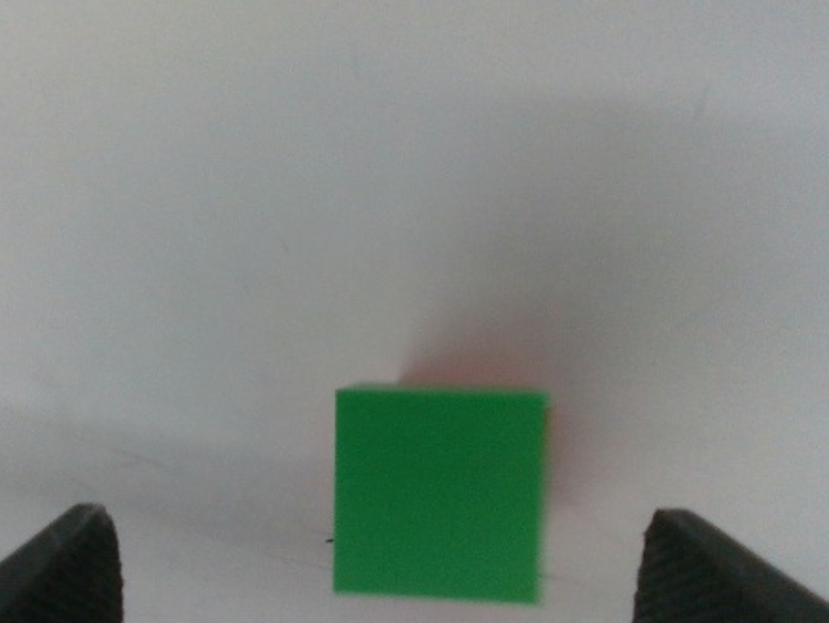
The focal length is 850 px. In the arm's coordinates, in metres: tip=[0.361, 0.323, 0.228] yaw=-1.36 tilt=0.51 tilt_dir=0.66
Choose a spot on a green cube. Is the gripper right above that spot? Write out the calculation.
Green cube: at (440, 491)
Where the gripper would land: (451, 505)
Gap right in the image: about -0.003 m
Gap up in the image: about 0.003 m
Image right, in the arm's axes = (cos(yaw), sin(yaw)) = (cos(-1.36), sin(-1.36)) = (0.209, -0.978)
Image up, in the arm's axes = (-sin(yaw), cos(yaw)) = (0.978, 0.209)
Move = gap right * image right + gap up * image up = -0.003 * (0.209, -0.978) + 0.003 * (0.978, 0.209) = (0.002, 0.004) m
Target = tip + move = (0.361, 0.323) + (0.002, 0.004) = (0.363, 0.327) m
Distance to move = sqrt(0.002^2 + 0.004^2) = 0.004 m
Lined up (within 0.02 m)? 0.004 < 0.02, so yes
